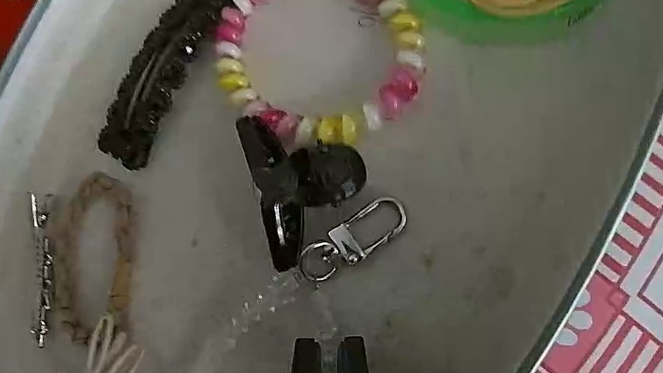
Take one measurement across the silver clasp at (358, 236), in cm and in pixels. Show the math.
Real size ~ 3.3 cm
Endpoints: (302, 275), (402, 206)
Apparent size = sqrt((402 - 302)**2 + (275 - 206)**2) = 121 px
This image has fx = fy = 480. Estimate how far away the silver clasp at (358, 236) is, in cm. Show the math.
Distance = focal length * real size / apparent size = 480 * 3.3 / 121 = 13.1 cm
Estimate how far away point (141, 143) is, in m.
0.152
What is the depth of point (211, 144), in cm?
14.8
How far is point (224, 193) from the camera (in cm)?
14.5
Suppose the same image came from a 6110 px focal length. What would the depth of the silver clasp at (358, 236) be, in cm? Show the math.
Distance = focal length * real size / apparent size = 6110 * 3.3 / 121 = 166.6 cm
